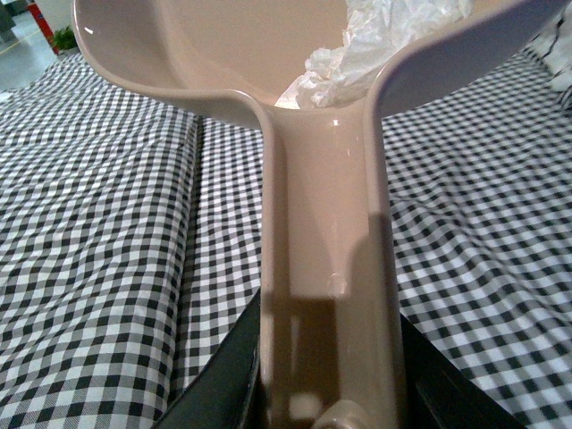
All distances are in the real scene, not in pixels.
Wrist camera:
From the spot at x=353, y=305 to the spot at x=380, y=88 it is 5.1 centimeters.
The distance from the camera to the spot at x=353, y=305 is 7.8 centimeters.
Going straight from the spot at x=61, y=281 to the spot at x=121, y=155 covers 27.3 centimeters.
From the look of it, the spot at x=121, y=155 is 60.6 centimeters from the camera.
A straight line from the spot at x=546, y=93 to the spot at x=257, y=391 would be 80.3 centimeters long.
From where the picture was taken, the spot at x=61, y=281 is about 40.4 centimeters away.
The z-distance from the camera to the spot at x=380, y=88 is 8.5 centimeters.
